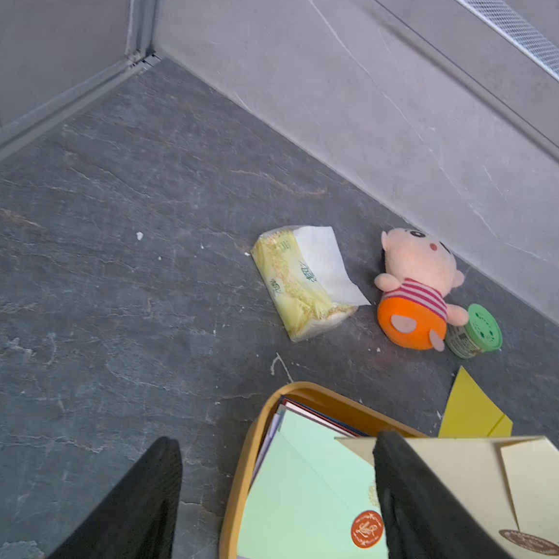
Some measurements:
**Applying a synthetic depth-of-field filter focused right near the lens, which would lose more detail, the plush doll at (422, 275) or the red seal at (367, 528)?**
the plush doll

**Pushing the red seal leftward: does that bring it nearer the image centre?**
yes

**Would it be wrong to say the plush doll is in the left half of the picture?**
yes

**Should someone behind the camera, looking the same way, grab the plush doll with their right or left hand to avoid reaching across their body?**
right

**In the camera image, which side of the red seal, right or left, is the one farther from the gripper?**
right

**With a gradient filter shading the lower part of the frame, which of the plush doll or the red seal receives heavier shading?**
the red seal

